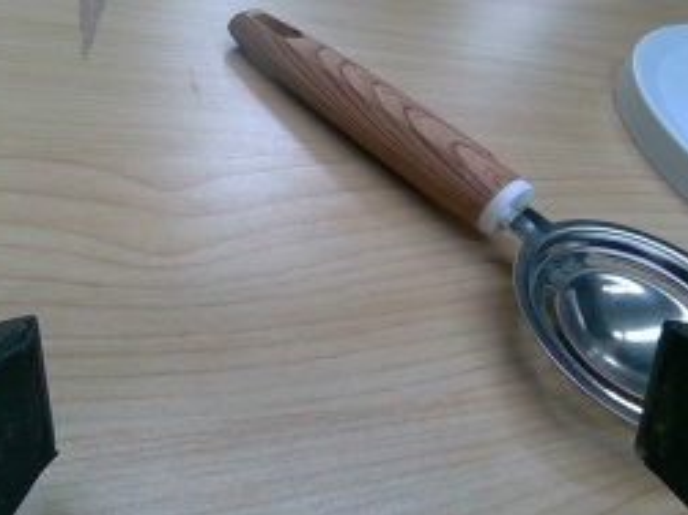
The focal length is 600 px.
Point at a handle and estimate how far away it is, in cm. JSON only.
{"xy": [404, 135], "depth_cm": 17.4}
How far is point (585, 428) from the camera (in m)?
0.14
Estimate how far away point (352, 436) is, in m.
0.13
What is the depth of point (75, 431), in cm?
11.6
